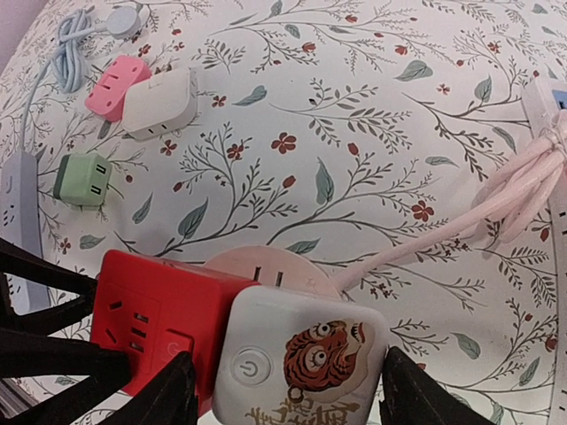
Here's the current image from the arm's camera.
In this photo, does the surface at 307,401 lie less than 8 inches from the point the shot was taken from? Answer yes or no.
yes
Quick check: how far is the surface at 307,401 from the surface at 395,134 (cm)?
About 17.6 centimeters, straight-line.
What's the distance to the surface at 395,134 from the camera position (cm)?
It's roughly 19.8 centimeters from the lens.
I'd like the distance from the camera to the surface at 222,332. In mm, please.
That's 100 millimeters.
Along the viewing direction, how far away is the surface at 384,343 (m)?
Approximately 0.086 meters.
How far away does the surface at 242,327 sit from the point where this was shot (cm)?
The surface at 242,327 sits about 9.5 centimeters away.
